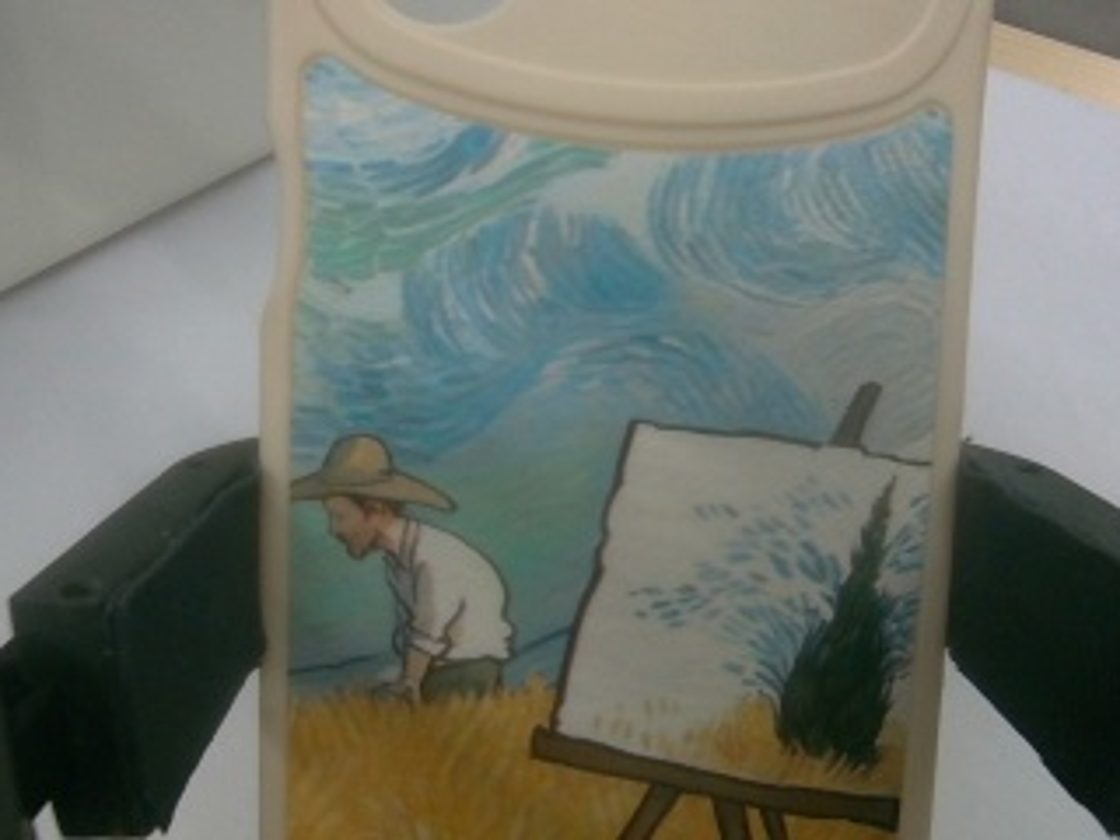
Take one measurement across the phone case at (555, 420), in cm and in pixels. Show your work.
True size ≈ 6.9 cm
Opposite edges: (264, 420), (957, 420)
Size in pixels = 957 - 264 = 693 px
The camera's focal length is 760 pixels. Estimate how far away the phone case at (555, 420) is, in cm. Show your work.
Distance = focal length * true size / size in pixels = 760 * 6.9 / 693 = 7.6 cm
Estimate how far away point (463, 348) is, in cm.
7.1
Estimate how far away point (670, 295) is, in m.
0.070
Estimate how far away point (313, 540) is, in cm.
7.4
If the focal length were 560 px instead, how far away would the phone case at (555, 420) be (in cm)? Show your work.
Distance = focal length * true size / size in pixels = 560 * 6.9 / 693 = 5.6 cm
